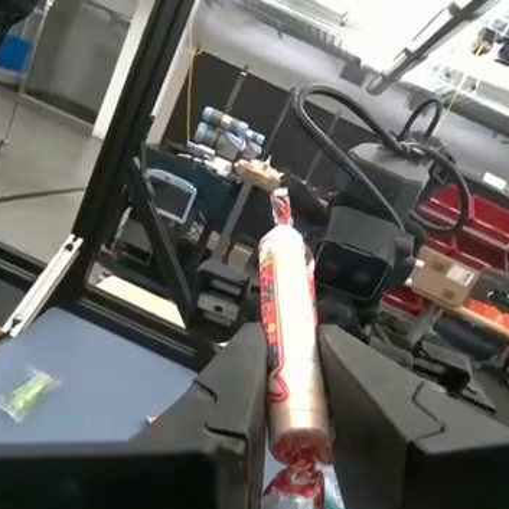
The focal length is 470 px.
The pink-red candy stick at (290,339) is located 0.01m from the end effector's fingertips.
